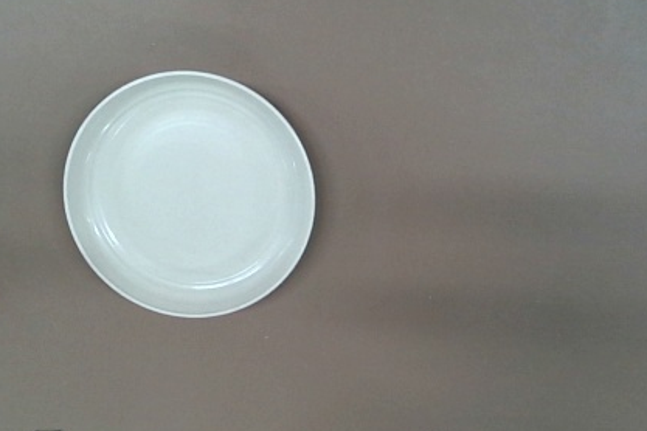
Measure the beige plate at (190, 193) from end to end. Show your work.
Physical span: about 19.9 cm
Edge pixels: (64, 194), (315, 194)
Span in the image = 315 - 64 = 251 px
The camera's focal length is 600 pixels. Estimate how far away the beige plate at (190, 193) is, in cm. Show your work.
Distance = focal length * physical span / span in the image = 600 * 19.9 / 251 = 47.6 cm
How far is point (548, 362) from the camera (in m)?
0.526
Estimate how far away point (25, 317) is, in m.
0.531
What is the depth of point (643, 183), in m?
0.481
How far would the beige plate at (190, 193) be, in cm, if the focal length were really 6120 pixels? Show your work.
Distance = focal length * physical span / span in the image = 6120 * 19.9 / 251 = 485.2 cm
